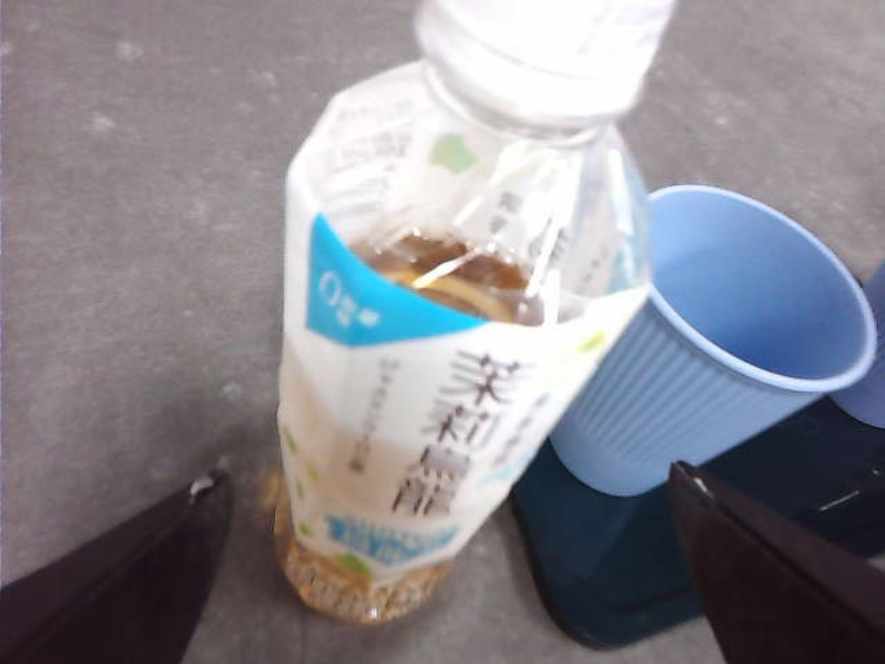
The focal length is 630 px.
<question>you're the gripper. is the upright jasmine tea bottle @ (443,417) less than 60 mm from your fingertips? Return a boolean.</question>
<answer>True</answer>
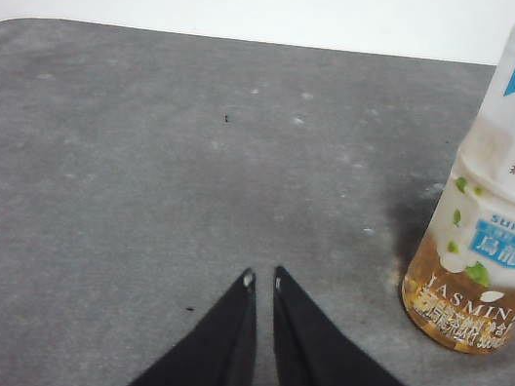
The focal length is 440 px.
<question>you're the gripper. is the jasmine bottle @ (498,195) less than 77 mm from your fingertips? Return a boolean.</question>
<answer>False</answer>
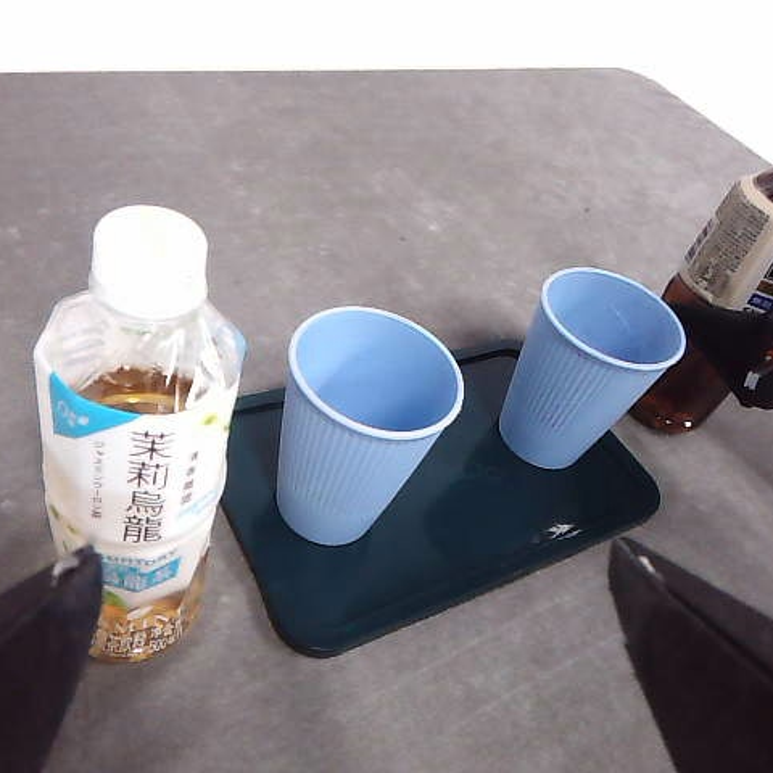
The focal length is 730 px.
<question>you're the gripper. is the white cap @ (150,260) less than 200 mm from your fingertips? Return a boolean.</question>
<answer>True</answer>
